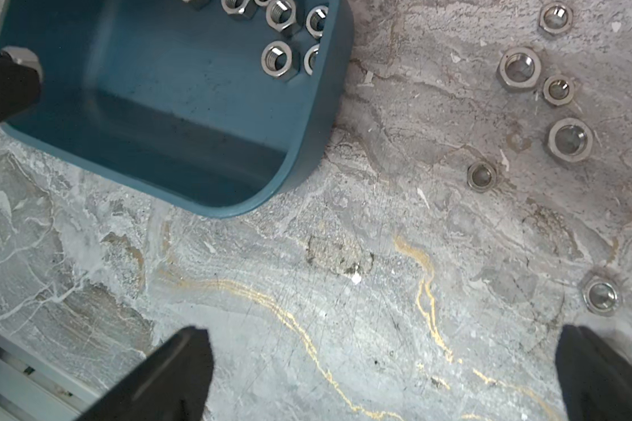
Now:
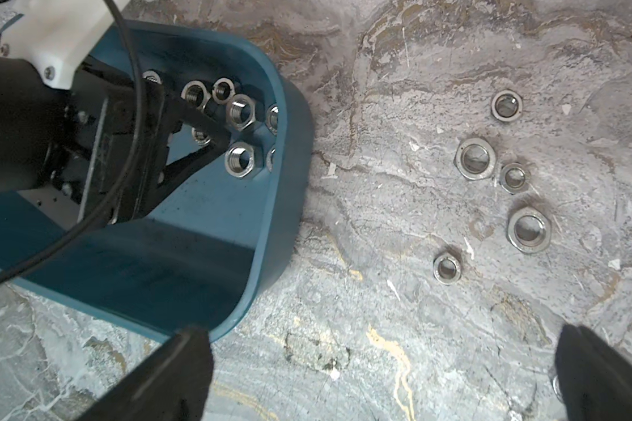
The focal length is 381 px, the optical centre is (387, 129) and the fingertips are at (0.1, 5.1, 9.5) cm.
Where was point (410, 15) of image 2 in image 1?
out of view
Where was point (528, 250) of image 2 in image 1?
[566, 163]
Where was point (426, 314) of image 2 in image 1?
[455, 223]
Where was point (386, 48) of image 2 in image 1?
out of view
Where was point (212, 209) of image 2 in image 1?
[243, 111]
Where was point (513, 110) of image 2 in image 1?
[562, 22]
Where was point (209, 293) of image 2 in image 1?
[232, 186]
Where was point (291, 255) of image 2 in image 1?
[320, 159]
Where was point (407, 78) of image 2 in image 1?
out of view
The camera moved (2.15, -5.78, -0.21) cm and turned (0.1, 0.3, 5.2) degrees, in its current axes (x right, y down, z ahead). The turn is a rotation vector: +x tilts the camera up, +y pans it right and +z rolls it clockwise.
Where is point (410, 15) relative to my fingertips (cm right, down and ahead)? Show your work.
In image 1: out of view, so can't triangulate
Depth by eye ≈ 26.2 cm
Right of the camera ≈ 1.6 cm
Down from the camera ≈ -7.4 cm
From the fingertips = (right, down, depth) - fingertips = (1.6, -7.4, 26.2) - (0.1, 5.1, 9.5) = (1.5, -12.5, 16.7) cm
Between the fingers? no
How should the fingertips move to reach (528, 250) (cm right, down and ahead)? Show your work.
In image 1: (566, 163)
Lens distortion: small
Corrected for the turn = (566, 163) rotated by (-0.1, -0.3, -5.2) degrees = (566, 147)
Shift in y = 147 - 250 = -103 px
Pixels from centre = 147 - 129 = 18 px
Depth = (focal length · move down - pixels from centre · move ahead) / shift = (381 · (-5.78) - 18 · (-0.21)) / (-103) = (-2202.18 - (-3.78)) / (-103) = -2198.4 / (-103) = 21.3 cm
Right of the camera ≈ 8.0 cm
Down from the camera ≈ 6.4 cm
From the fingertips = (right, down, depth) - fingertips = (8.0, 6.4, 21.3) - (0.1, 5.1, 9.5) = (7.9, 1.3, 11.8) cm
Between the fingers? no
